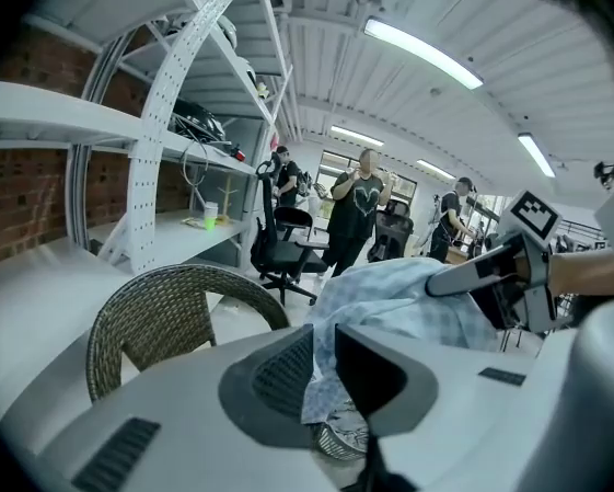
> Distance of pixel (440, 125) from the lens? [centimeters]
That's 201.0 cm.
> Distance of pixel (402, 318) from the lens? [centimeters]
That's 13.6 cm.
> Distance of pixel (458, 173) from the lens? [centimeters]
That's 311.7 cm.
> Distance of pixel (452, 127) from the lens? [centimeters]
That's 188.1 cm.
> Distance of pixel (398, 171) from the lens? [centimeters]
That's 442.4 cm.
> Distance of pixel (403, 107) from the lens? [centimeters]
That's 203.7 cm.
